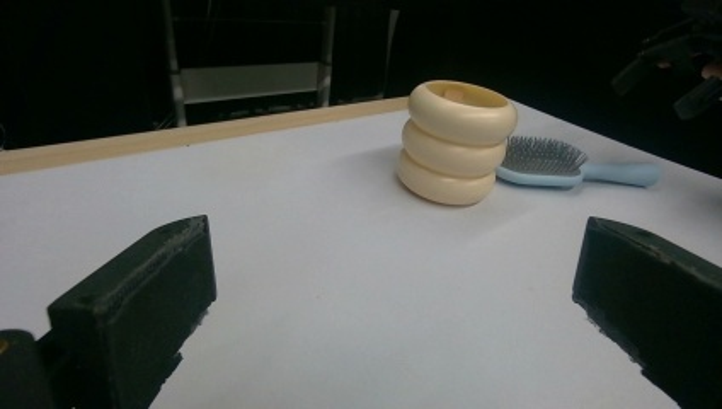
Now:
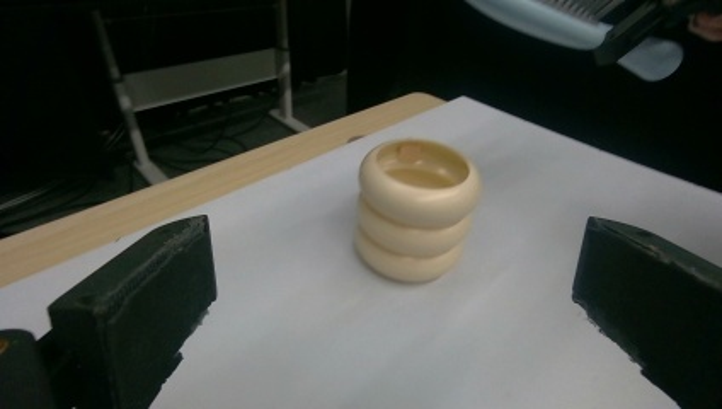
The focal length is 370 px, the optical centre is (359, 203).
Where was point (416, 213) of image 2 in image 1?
[459, 128]
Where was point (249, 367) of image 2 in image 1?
[299, 238]
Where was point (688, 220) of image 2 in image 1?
[714, 205]
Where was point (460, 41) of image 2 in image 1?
[497, 63]
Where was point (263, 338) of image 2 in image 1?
[311, 222]
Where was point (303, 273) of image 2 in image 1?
[348, 188]
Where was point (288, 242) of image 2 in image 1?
[335, 167]
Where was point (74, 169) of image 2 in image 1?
hidden
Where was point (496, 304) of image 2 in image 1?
[522, 232]
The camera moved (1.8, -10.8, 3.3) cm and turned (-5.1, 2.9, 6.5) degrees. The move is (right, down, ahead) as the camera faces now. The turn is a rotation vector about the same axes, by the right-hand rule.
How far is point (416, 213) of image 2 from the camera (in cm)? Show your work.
In image 1: (459, 128)
Lens distortion: small
Corrected for the turn = (459, 128) rotated by (5.1, -2.9, -6.5) degrees = (430, 84)
Disparity in y = 84 − 213 = -129 px
Pixels from centre = 84 − 203 = -119 px
Depth = (focal length × move down − pixels from centre × move ahead) / disparity = (370 × (-10.8) − (-119) × 3.3) / (-129) = (-3996 − (-392.7)) / (-129) = -3603.3 / (-129) = 27.9 cm
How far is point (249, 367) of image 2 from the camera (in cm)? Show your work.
In image 1: (299, 238)
Lens distortion: small
Corrected for the turn = (299, 238) rotated by (5.1, -2.9, -6.5) degrees = (283, 213)
Disparity in y = 213 − 367 = -154 px
Pixels from centre = 213 − 203 = 10 px
Depth = (focal length × move down − pixels from centre × move ahead) / disparity = (370 × (-10.8) − 10 × 3.3) / (-154) = (-3996 − 33) / (-154) = -4029 / (-154) = 26.2 cm
